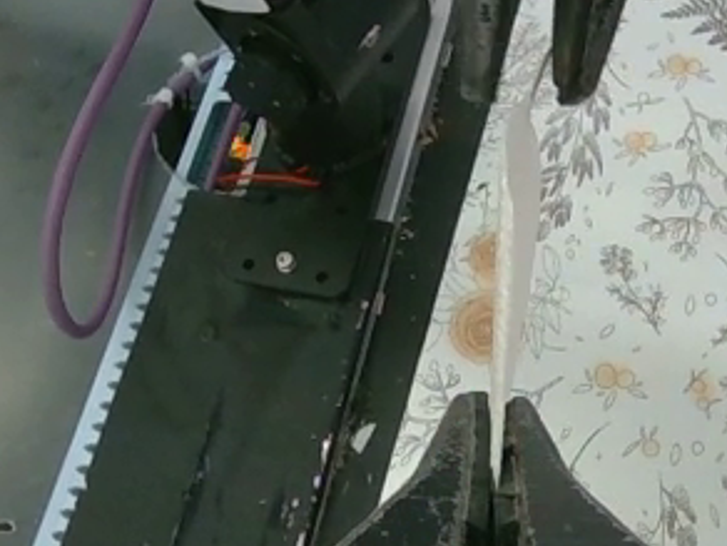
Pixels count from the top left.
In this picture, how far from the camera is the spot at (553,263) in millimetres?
about 508 mm

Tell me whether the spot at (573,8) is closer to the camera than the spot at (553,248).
yes

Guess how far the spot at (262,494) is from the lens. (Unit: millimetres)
about 479 mm

